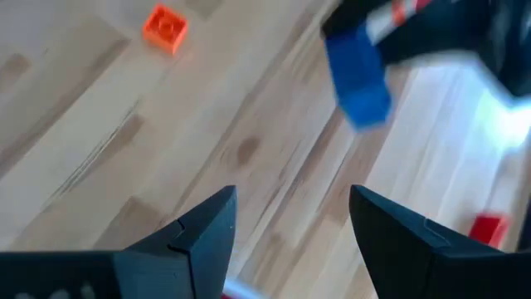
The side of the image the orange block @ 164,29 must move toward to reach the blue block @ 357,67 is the right.
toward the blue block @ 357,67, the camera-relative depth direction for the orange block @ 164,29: closer
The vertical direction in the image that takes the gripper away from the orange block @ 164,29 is down.
